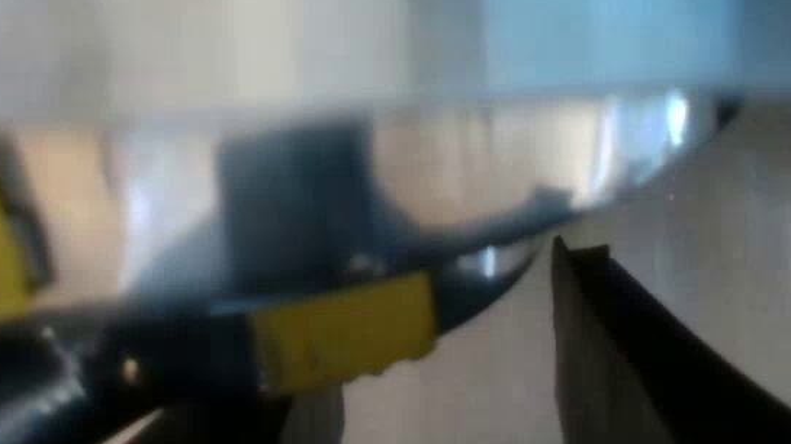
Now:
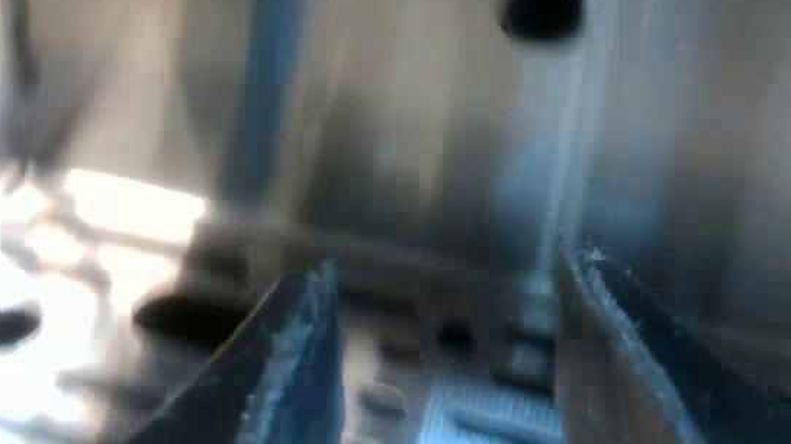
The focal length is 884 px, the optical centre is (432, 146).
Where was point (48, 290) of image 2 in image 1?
out of view
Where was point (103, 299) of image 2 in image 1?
out of view
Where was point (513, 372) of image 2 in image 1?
out of view
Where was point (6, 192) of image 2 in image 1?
out of view
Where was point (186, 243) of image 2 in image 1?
out of view
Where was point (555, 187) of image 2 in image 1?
out of view
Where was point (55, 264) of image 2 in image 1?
out of view
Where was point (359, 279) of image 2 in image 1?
out of view
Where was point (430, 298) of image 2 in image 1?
out of view
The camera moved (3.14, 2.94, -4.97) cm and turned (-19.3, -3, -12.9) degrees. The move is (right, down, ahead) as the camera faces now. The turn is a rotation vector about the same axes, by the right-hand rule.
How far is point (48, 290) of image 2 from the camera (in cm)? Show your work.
In image 1: out of view, so can't triangulate
Estimated depth ≈ 23.8 cm
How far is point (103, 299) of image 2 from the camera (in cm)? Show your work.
In image 1: out of view, so can't triangulate
Estimated depth ≈ 23.7 cm
